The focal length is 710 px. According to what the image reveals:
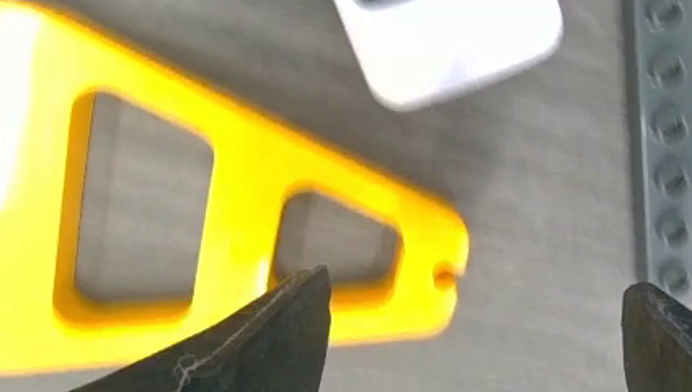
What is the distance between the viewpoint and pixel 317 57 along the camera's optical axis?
197 millimetres

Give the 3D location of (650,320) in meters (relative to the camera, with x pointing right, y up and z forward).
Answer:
(0.053, -0.022, 0.115)

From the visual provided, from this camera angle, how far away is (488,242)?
0.690 feet

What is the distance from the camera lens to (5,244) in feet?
0.641

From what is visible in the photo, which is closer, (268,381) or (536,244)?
(268,381)

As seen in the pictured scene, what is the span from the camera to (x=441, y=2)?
176mm

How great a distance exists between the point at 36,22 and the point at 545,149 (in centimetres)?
13.3

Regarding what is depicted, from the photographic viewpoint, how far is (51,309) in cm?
20.0

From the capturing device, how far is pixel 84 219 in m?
0.210

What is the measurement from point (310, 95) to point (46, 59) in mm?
62

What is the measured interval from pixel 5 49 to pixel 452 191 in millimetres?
116

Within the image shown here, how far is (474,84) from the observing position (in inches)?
7.77

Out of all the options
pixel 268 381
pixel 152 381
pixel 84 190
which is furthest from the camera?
pixel 84 190

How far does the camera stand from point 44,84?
18.5 centimetres

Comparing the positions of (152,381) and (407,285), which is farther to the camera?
(407,285)

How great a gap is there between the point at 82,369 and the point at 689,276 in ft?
0.600

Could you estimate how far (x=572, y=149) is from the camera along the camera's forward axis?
0.662 ft

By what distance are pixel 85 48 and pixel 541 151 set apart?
0.121 meters

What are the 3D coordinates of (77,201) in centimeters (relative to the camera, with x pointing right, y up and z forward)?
(-6.9, -0.2, 20.4)

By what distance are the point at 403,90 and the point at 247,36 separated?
4.4cm

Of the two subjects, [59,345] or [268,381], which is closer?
[268,381]

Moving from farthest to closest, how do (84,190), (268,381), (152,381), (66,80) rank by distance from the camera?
(84,190)
(66,80)
(268,381)
(152,381)

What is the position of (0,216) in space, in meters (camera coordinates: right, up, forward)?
(-0.083, -0.005, 0.194)
